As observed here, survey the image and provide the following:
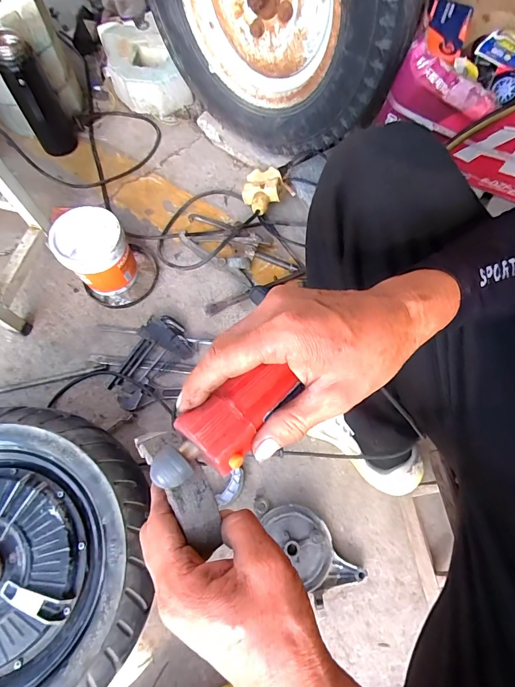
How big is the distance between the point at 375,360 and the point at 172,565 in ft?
0.54

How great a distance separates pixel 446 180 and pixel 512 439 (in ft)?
0.75

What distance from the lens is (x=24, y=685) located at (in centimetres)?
39.2

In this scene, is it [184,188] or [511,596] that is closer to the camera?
[511,596]

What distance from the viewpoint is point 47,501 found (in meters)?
0.45

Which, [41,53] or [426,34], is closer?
[426,34]

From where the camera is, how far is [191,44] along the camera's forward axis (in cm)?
79.4

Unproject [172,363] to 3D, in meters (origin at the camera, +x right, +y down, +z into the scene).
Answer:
(-0.160, 0.040, 0.706)

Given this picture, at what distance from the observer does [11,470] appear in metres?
0.47

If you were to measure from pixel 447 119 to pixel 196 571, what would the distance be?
0.75m

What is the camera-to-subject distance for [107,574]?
42.3 cm

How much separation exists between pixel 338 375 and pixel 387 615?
545 mm

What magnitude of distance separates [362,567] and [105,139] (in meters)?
1.03

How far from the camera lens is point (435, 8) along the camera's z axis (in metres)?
0.66

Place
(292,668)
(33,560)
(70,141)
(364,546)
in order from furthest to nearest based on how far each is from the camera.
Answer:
1. (70,141)
2. (364,546)
3. (33,560)
4. (292,668)

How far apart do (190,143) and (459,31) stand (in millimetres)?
571

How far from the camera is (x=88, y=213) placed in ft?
2.21

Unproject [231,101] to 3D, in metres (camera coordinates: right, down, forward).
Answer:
(-0.053, -0.509, 0.811)

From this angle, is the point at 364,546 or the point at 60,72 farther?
the point at 60,72

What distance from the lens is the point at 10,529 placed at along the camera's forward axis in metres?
0.43

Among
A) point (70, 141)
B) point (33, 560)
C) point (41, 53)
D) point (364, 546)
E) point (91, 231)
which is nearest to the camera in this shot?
point (33, 560)

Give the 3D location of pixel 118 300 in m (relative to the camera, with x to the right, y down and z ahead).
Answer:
(-0.277, -0.084, 0.749)

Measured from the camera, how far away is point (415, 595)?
56.4 centimetres
